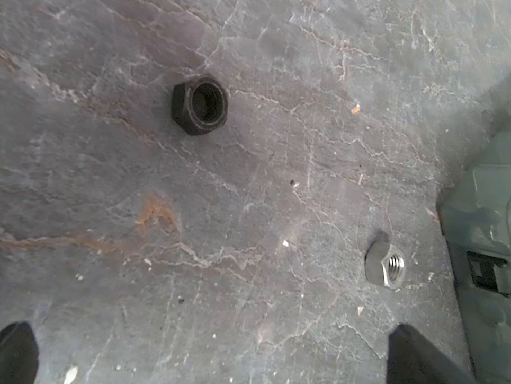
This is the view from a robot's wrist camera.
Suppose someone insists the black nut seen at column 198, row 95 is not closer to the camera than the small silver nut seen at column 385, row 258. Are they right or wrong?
wrong

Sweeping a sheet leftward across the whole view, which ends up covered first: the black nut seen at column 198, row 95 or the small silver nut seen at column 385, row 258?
the small silver nut

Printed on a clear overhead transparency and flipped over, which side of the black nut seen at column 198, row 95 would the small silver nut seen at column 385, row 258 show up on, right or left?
left

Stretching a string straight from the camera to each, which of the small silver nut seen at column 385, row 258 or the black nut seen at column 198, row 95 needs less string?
the black nut

